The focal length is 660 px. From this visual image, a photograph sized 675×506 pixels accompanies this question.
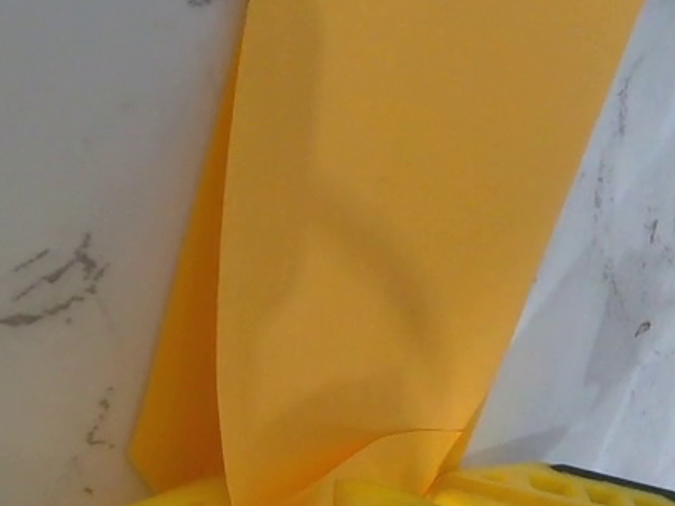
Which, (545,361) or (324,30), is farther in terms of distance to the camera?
(545,361)

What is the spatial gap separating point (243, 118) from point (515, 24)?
0.065 metres

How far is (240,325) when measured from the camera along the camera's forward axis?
0.091 meters

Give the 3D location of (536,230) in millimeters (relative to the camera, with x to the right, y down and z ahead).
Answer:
(45, -5, 153)

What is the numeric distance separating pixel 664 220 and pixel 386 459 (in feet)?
0.485

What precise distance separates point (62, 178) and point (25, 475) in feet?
0.113

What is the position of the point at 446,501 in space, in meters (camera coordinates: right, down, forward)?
(0.023, 0.054, 0.140)

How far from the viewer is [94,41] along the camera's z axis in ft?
0.217

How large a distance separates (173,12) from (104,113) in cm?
1.4

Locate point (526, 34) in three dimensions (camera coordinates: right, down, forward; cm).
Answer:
(3.5, -4.0, 12.8)

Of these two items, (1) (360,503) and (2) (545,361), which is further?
(2) (545,361)

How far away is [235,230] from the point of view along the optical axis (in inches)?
3.39

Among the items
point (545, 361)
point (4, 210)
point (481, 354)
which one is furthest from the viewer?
point (545, 361)

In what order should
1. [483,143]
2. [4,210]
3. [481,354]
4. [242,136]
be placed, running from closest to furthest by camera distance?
[4,210], [242,136], [483,143], [481,354]

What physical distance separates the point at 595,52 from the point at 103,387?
0.128 metres

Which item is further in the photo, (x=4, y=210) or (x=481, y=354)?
(x=481, y=354)

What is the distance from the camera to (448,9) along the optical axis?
0.108 meters

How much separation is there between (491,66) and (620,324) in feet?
0.436

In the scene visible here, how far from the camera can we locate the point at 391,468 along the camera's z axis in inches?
5.12

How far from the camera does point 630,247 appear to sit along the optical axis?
208 millimetres

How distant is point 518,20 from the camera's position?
125 mm

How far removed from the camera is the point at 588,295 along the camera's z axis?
0.192 metres

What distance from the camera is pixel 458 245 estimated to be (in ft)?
0.422
